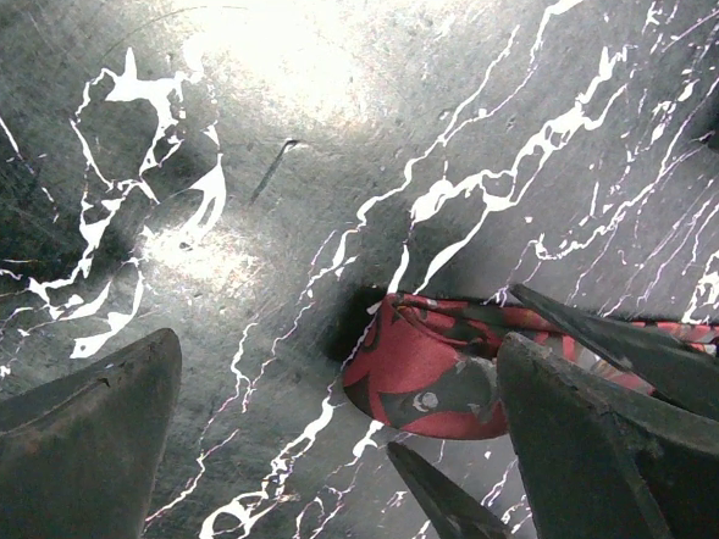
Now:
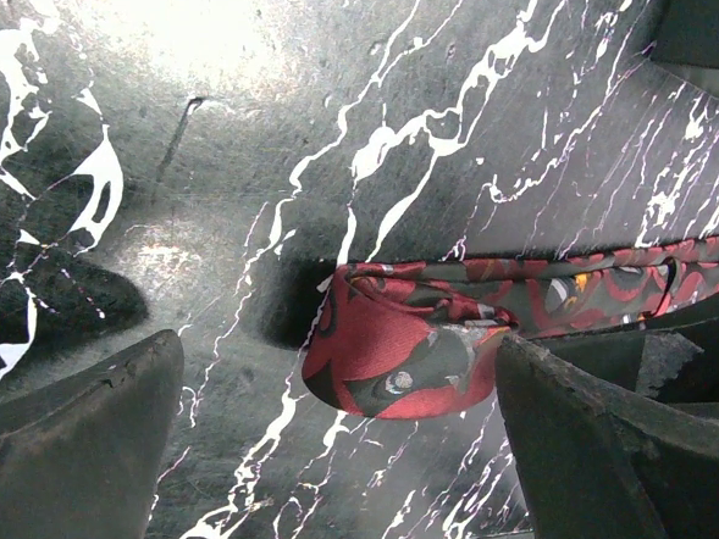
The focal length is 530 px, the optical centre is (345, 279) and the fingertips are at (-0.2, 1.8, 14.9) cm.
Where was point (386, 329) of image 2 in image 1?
[420, 352]
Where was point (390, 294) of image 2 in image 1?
[430, 325]
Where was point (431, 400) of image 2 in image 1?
[453, 423]
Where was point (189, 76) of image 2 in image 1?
[290, 123]
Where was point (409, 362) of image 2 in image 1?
[437, 385]
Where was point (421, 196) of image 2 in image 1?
[470, 244]
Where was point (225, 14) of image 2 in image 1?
[325, 78]
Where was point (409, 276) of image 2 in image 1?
[450, 312]
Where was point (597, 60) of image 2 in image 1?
[652, 142]
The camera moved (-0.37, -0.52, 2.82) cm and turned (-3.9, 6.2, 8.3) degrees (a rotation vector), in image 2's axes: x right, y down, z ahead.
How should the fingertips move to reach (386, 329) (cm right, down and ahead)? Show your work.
Match in image 1: (420, 352)
Lens distortion: small
With the camera's turn undone = (420, 352) rotated by (3.9, -6.2, -8.3) degrees = (369, 308)
Disparity in y = 308 - 329 = -21 px
Pixels from centre = 308 - 279 = 29 px
Depth = (focal length * move down - pixels from centre * move ahead) / disparity = (530 * (-0.52) - 29 * 2.82) / (-21) = (-275.6 - 81.78) / (-21) = -357.38 / (-21) = 17.0 cm
Right of the camera = (x - centre x) * depth / focal length = (386 - 345) * 17.0 / 530 = 1.3 cm
Down from the camera = (y - centre y) * depth / focal length = (329 - 279) * 17.0 / 530 = 1.6 cm
From the fingertips = (right, down, depth) - fingertips = (1.3, 1.6, 17.0) - (-0.2, 1.8, 14.9) = (1.5, -0.2, 2.1) cm
Between the fingers? maybe
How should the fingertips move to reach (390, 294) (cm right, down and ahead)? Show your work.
Match in image 1: (430, 325)
Lens distortion: small, but the parallax is too slight for a reliable depth
Depth ~ 19.0 cm
Right of the camera = (x - centre x) * depth / focal length = (390 - 345) * 19.0 / 530 = 1.6 cm
Down from the camera = (y - centre y) * depth / focal length = (294 - 279) * 19.0 / 530 = 0.5 cm
From the fingertips = (right, down, depth) - fingertips = (1.6, 0.5, 19.0) - (-0.2, 1.8, 14.9) = (1.8, -1.3, 4.1) cm
Between the fingers? no
